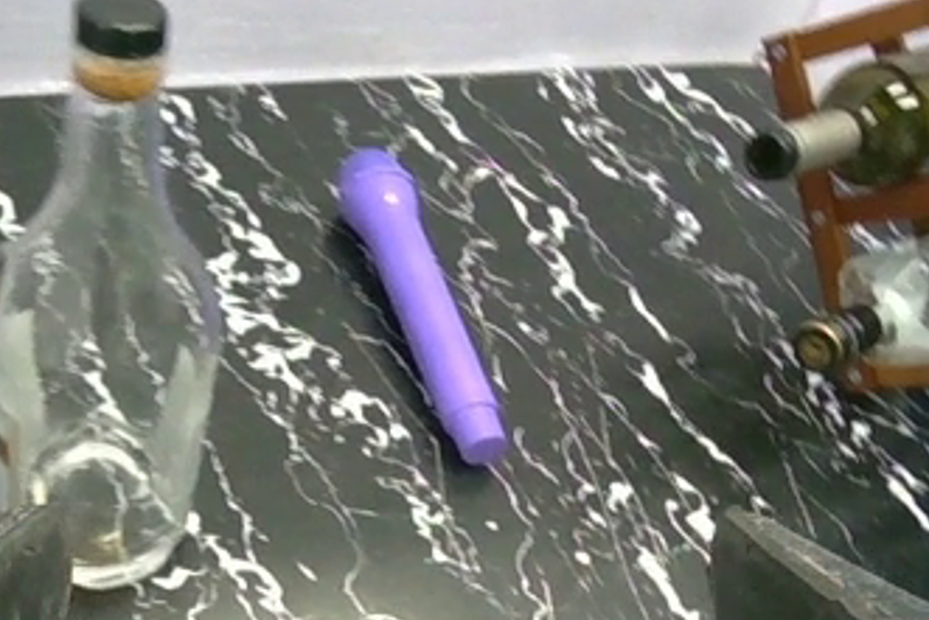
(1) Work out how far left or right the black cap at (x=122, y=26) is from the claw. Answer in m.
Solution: Best guess: 0.083 meters to the left.
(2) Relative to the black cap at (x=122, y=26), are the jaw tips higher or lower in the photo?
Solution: The jaw tips are lower in the photo.
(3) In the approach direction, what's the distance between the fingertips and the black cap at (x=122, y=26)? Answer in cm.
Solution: 21.4 centimeters along the approach axis.
